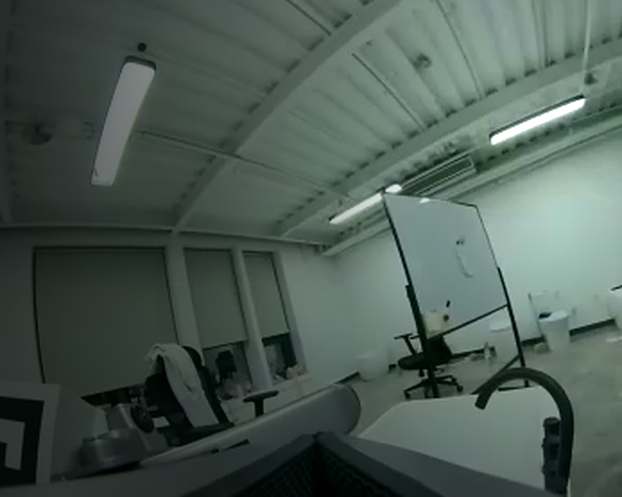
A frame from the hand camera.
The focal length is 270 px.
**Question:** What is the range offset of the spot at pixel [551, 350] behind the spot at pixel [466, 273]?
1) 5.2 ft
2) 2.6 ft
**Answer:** 2

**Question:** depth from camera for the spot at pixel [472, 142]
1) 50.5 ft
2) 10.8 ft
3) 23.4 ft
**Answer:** 2

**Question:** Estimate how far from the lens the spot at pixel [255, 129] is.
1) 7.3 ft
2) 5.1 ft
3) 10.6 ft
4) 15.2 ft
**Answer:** 1

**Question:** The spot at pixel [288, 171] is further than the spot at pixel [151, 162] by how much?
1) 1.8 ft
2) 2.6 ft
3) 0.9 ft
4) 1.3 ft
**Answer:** 2

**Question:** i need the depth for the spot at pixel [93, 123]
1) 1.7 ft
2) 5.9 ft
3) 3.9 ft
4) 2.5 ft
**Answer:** 2

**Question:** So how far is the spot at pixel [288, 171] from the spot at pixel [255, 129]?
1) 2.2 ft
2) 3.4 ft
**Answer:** 2

